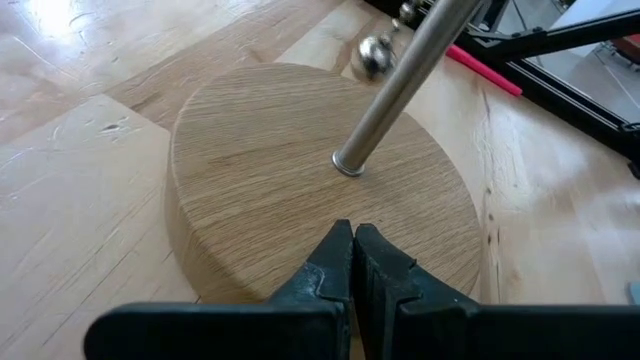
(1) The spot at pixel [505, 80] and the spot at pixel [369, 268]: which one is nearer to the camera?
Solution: The spot at pixel [369, 268] is closer to the camera.
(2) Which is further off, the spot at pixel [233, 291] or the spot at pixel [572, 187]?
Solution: The spot at pixel [572, 187] is the more distant one.
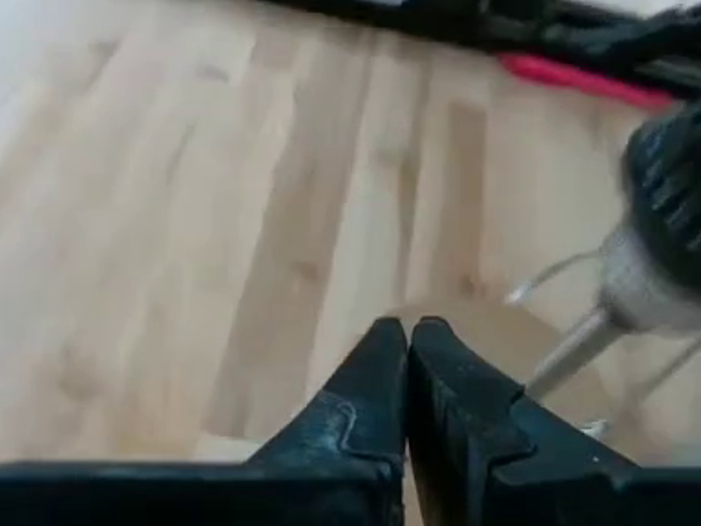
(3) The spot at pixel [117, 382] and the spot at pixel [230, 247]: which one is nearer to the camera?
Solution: The spot at pixel [117, 382] is closer to the camera.
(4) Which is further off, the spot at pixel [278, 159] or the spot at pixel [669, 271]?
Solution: The spot at pixel [278, 159] is the more distant one.
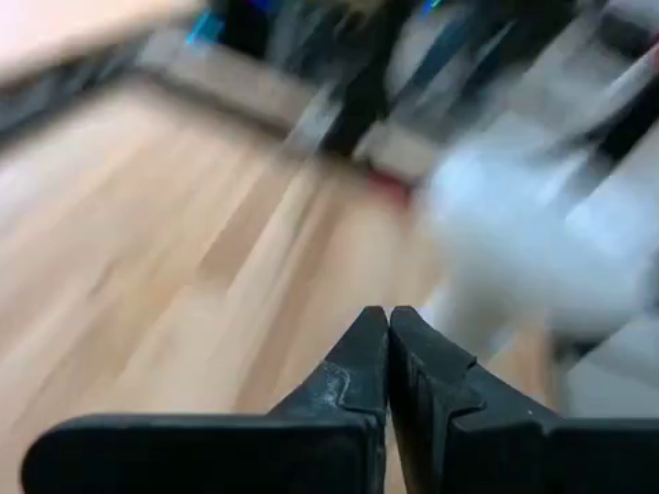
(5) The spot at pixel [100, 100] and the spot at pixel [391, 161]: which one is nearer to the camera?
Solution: The spot at pixel [100, 100] is closer to the camera.
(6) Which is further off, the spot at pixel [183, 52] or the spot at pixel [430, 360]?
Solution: The spot at pixel [183, 52] is the more distant one.
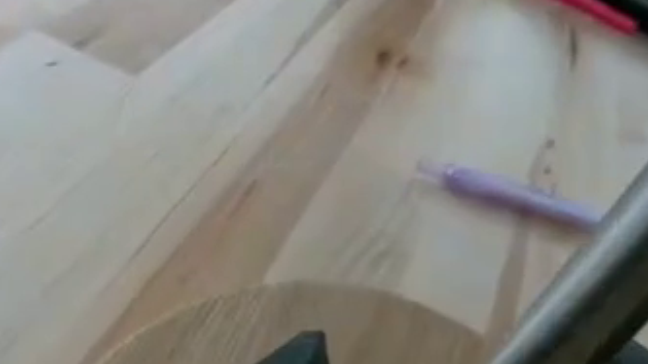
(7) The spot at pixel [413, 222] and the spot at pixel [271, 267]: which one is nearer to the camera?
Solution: The spot at pixel [271, 267] is closer to the camera.
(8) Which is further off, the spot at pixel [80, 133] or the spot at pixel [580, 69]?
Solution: The spot at pixel [580, 69] is the more distant one.
